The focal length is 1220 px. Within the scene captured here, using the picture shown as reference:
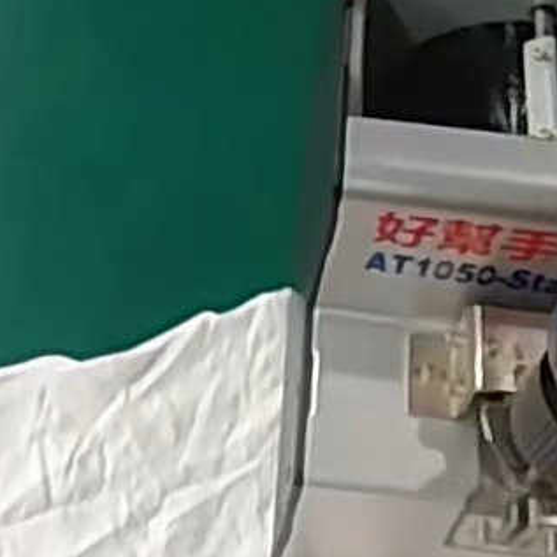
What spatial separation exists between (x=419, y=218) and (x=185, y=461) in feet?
0.462

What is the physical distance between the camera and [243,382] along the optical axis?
1.469ft

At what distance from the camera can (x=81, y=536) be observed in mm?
414

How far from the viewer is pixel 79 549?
0.412m

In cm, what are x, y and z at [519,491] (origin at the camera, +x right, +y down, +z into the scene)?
(6.6, 5.8, 35.5)

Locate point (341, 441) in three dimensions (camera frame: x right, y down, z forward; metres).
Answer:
(0.018, 0.046, 0.357)

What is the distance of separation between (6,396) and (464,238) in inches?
7.25

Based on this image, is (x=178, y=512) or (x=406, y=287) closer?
(x=406, y=287)

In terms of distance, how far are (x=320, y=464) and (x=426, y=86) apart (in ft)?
0.414

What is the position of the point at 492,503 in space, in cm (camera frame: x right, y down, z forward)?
(5.9, 6.2, 35.7)

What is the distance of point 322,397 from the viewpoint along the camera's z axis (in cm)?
36.2

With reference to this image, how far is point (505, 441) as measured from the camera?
0.353 meters

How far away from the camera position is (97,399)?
0.436m

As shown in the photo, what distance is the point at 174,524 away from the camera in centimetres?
41.6

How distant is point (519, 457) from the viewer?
35.3 cm

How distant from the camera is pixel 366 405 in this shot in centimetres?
36.1

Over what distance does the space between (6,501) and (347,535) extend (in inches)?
4.50

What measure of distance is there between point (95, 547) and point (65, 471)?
28 mm

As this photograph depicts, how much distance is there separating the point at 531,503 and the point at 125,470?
0.138 meters
